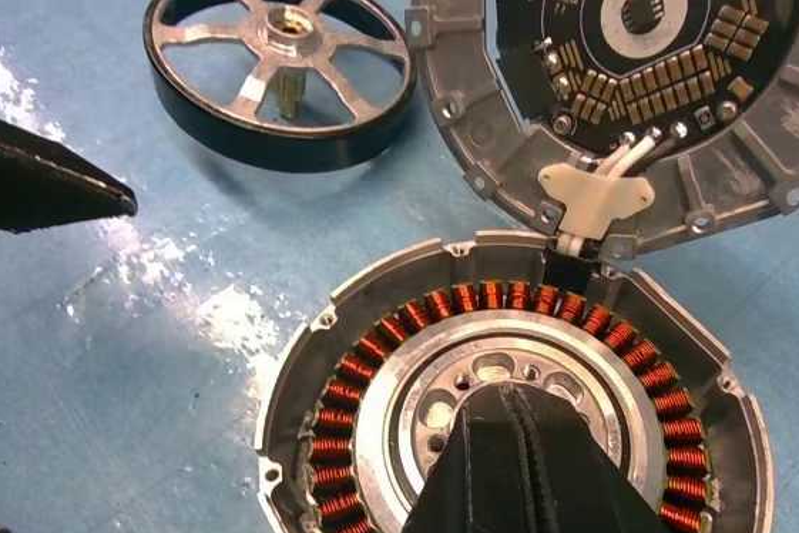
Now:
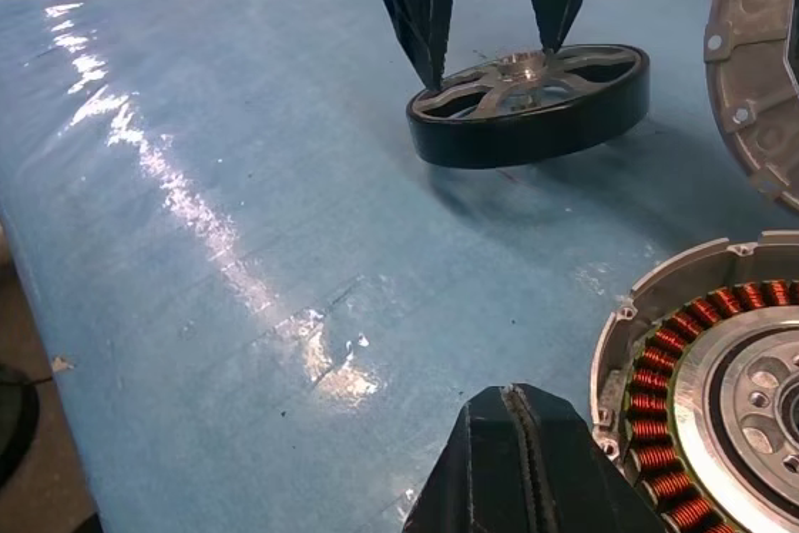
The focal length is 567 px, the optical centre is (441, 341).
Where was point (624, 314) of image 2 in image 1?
[323, 323]
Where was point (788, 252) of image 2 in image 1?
[506, 252]
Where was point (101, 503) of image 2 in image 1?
out of view
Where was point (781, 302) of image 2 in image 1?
[491, 306]
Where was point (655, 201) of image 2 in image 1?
[427, 182]
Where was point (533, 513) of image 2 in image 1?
on the gripper
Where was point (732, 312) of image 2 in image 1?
[442, 316]
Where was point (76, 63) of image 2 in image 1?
out of view
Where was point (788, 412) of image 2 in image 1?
hidden
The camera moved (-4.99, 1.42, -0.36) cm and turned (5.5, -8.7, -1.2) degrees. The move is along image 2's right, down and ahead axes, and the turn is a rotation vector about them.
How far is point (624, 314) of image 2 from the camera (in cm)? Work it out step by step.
In image 1: (323, 323)
Lens distortion: small
Corrected for the turn = (323, 323) rotated by (-5.5, 8.7, 1.2) degrees = (411, 376)
Disparity in x = 411 - 624 = -213 px
Pixels from centre = 411 - 441 = -30 px
Depth = (focal length * move right - pixels from centre * move ahead) / disparity = (567 * (-4.99) - (-30) * (-0.36)) / (-213) = (-2829.33 - 10.8) / (-213) = -2840.13 / (-213) = 13.3 cm
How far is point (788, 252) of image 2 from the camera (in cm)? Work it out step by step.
In image 1: (506, 252)
Lens distortion: small
Corrected for the turn = (506, 252) rotated by (-5.5, 8.7, 1.2) degrees = (596, 308)
Disparity in x = 596 - 788 = -192 px
Pixels from centre = 596 - 441 = 155 px
Depth = (focal length * move right - pixels from centre * move ahead) / disparity = (567 * (-4.99) - 155 * (-0.36)) / (-192) = (-2829.33 - (-55.8)) / (-192) = -2773.53 / (-192) = 14.4 cm
